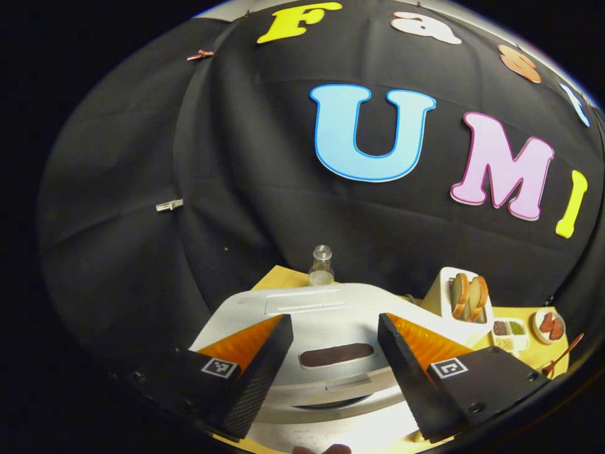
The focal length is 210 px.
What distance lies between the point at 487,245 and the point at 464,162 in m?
0.281

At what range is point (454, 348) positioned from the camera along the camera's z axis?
0.227 feet

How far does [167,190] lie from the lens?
0.597m

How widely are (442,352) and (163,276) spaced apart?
0.851 meters

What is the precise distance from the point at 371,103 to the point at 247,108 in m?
0.346

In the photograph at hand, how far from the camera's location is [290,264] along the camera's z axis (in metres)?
0.679

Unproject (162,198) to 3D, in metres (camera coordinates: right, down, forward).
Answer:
(-0.504, -0.111, 0.586)

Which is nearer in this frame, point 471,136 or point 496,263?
point 471,136

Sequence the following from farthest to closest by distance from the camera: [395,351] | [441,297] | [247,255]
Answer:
[247,255] → [441,297] → [395,351]

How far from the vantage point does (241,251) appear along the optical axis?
2.413 feet

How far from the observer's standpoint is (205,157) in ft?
1.949

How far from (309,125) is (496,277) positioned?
0.776 m

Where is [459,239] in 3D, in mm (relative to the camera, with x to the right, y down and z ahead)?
(435, 41, 440)

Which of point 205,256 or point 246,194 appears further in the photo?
point 205,256

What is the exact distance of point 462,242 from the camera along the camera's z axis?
0.437 m

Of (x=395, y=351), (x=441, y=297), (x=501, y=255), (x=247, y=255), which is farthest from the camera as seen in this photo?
(x=247, y=255)

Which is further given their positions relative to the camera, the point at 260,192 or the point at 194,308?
the point at 194,308

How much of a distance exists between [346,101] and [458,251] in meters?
0.561

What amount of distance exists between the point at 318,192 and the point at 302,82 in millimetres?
358

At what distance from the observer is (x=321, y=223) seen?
571 mm

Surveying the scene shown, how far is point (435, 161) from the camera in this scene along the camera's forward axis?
39.3 cm

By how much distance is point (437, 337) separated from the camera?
0.087 m

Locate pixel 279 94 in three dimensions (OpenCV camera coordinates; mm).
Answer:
(-80, -413, 442)
